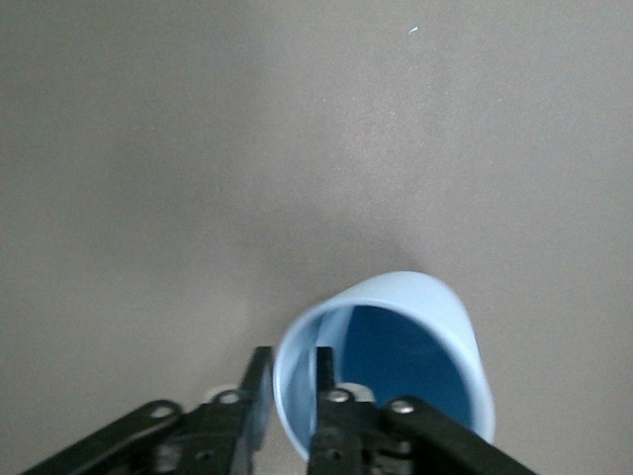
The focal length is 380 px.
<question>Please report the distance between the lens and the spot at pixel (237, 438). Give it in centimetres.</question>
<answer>Somewhere near 9.4 cm.</answer>
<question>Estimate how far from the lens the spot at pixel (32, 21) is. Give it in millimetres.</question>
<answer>Depth: 231 mm.</answer>
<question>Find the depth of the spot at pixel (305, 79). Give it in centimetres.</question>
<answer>25.4 cm from the camera.</answer>
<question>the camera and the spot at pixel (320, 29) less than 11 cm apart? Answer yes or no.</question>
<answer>no</answer>
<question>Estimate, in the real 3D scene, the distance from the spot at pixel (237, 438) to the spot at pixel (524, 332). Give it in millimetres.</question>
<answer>Estimated: 233 mm.</answer>
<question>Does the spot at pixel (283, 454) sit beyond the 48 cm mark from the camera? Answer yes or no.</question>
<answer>no</answer>
